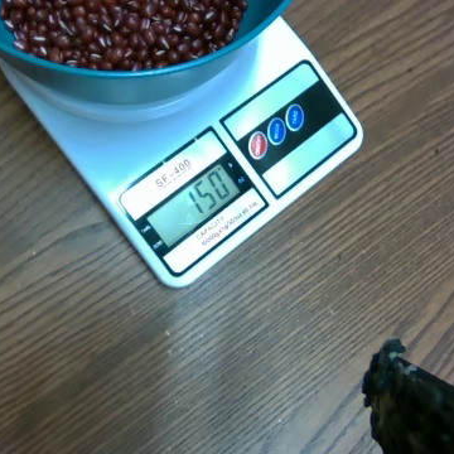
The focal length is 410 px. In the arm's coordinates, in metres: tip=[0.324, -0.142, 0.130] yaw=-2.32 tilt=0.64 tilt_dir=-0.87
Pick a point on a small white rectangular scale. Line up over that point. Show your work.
Small white rectangular scale: pixel (196, 164)
Where the gripper would land: (156, 330)
Offset right in the picture ≈ 0.020 m
Offset up in the picture ≈ 0.091 m
Picture right, in the arm's axes = (cos(yaw), sin(yaw)) = (cos(-2.32), sin(-2.32)) = (-0.681, -0.732)
Picture up, in the arm's axes = (-sin(yaw), cos(yaw)) = (0.732, -0.681)
Move = offset right × picture right + offset up × picture up = 0.020 × (-0.681, -0.732) + 0.091 × (0.732, -0.681) = (0.053, -0.077) m
Target = tip + move = (0.324, -0.142) + (0.053, -0.077) = (0.377, -0.219) m
Distance to move = √(0.053² + (-0.077)²) = 0.093 m
Already lined up (within 0.02 m)? 0.093 ≥ 0.02, so no
